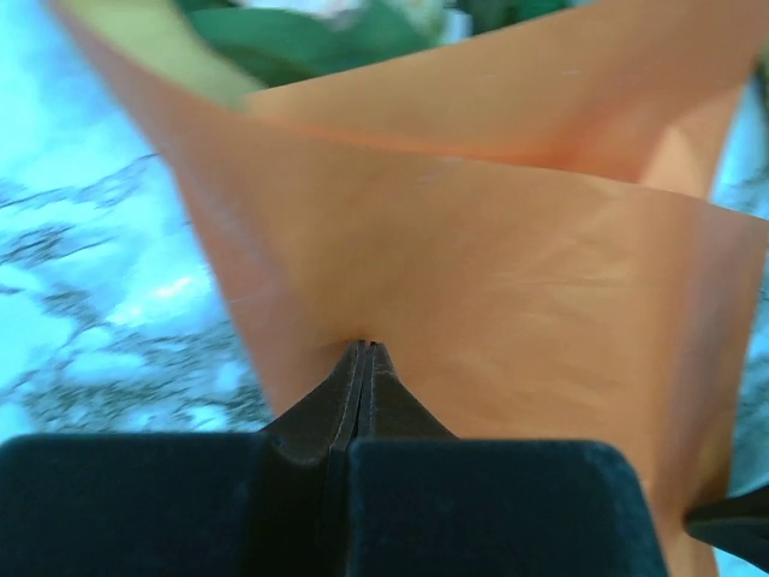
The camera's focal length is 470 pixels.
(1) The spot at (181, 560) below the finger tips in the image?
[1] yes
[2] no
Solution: 1
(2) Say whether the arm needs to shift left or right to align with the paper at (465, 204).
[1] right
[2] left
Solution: 1
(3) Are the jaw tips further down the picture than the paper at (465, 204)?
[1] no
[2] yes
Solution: 2
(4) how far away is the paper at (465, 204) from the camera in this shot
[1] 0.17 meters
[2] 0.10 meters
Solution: 1
